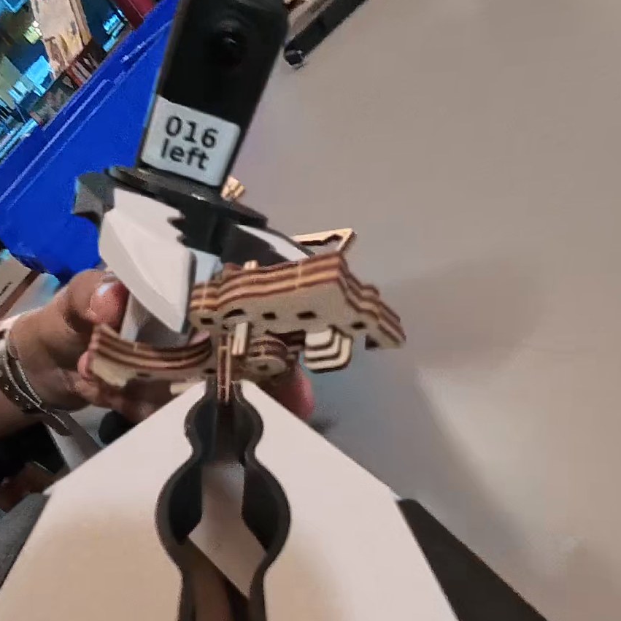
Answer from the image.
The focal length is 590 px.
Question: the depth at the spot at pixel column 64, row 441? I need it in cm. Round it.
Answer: about 38 cm

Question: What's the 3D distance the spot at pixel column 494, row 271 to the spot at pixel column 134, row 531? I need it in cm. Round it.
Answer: about 20 cm

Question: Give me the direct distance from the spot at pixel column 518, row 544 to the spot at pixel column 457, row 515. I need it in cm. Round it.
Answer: about 2 cm

